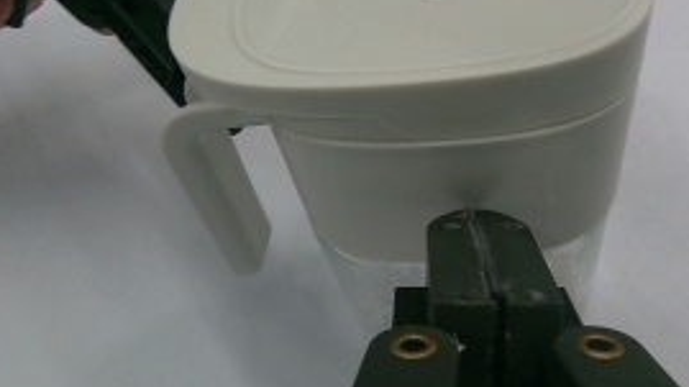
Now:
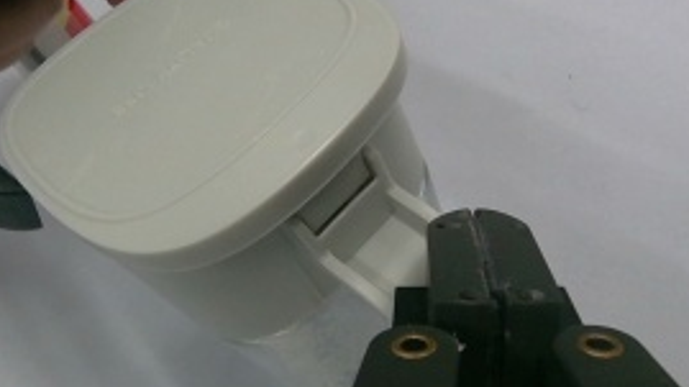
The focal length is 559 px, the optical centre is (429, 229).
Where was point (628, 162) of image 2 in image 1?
out of view
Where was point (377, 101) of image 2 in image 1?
moved
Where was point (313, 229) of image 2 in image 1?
moved
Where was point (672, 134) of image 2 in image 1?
out of view
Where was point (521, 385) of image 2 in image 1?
on the gripper
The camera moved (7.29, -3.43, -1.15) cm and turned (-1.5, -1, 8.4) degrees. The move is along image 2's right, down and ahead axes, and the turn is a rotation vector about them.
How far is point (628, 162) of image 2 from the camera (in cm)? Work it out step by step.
In image 1: out of view, so can't triangulate
Depth by eye ≈ 21.7 cm
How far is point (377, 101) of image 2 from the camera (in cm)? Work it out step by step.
In image 1: it moved, so can't triangulate
Depth by eye ≈ 10.3 cm
